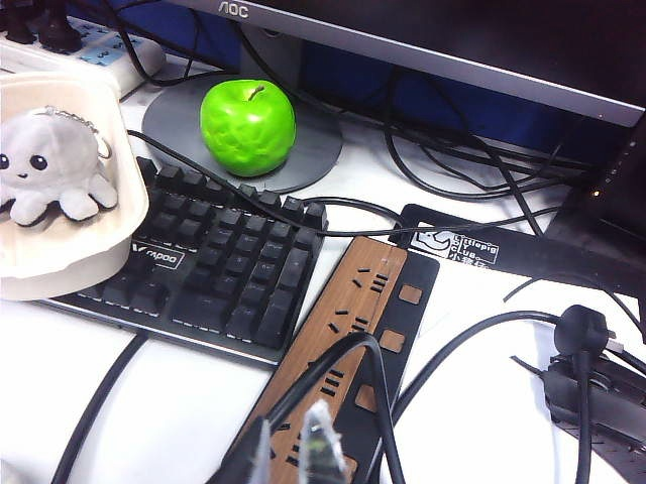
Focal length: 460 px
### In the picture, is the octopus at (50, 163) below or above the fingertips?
above

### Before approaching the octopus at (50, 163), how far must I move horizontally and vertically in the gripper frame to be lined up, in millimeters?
left by 167 mm and down by 27 mm

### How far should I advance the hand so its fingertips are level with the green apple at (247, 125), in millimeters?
approx. 294 mm

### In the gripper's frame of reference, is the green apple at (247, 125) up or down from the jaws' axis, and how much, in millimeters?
down by 30 mm

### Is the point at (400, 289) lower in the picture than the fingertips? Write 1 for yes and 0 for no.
0

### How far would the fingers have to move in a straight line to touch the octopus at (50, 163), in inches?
approx. 10.4 in

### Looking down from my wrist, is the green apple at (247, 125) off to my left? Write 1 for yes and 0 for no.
1

